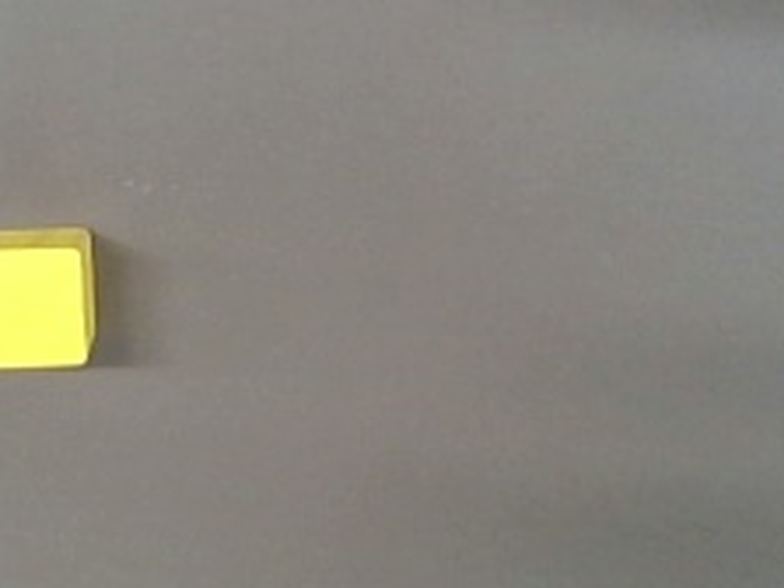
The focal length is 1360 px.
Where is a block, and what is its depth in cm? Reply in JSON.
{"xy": [26, 281], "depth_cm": 53.9}
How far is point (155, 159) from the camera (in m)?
0.59
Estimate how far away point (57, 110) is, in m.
0.59
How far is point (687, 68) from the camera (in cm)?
57.6
